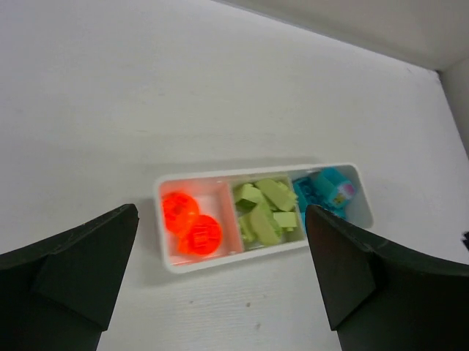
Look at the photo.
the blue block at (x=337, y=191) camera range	37.5cm
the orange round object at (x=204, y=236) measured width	3.8cm
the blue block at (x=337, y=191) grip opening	3.8cm
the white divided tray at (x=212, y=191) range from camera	35.5cm
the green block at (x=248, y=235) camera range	33.6cm
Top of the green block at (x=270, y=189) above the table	6.1cm
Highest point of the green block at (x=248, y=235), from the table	3.7cm
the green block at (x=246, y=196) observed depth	34.9cm
